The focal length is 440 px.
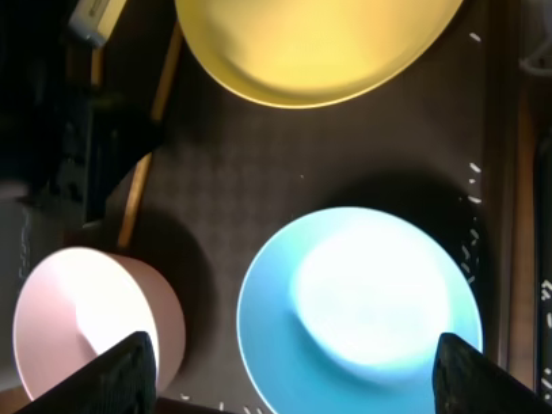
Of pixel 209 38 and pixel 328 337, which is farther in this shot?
pixel 209 38

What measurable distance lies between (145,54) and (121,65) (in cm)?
2.2

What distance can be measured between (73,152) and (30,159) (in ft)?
0.062

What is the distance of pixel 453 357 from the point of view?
0.083 meters

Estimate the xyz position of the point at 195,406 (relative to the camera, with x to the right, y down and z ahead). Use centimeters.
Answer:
(-5.3, 13.4, 29.4)

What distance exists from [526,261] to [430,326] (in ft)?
0.196

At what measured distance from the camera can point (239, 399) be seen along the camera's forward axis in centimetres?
28.2

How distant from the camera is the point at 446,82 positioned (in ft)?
0.781

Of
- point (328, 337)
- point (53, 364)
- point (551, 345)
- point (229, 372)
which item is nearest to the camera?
point (551, 345)

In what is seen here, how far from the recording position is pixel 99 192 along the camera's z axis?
217mm

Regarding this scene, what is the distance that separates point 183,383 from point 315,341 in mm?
101

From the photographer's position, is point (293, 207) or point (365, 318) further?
point (293, 207)

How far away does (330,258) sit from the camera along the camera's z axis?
0.257 metres

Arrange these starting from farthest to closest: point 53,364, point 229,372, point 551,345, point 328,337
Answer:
point 53,364 → point 229,372 → point 328,337 → point 551,345

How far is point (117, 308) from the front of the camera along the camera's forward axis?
31.6 cm

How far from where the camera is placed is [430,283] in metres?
0.233

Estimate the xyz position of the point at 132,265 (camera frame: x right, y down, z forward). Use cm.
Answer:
(-9.1, 3.7, 28.3)

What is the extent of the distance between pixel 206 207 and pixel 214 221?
0.46 inches

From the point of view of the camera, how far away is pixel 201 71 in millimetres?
298

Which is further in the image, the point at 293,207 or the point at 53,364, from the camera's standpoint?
the point at 53,364

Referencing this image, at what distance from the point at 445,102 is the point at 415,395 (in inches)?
6.26

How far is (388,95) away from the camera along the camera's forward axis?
0.250m

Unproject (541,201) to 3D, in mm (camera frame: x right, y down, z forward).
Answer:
(136, -3, 220)
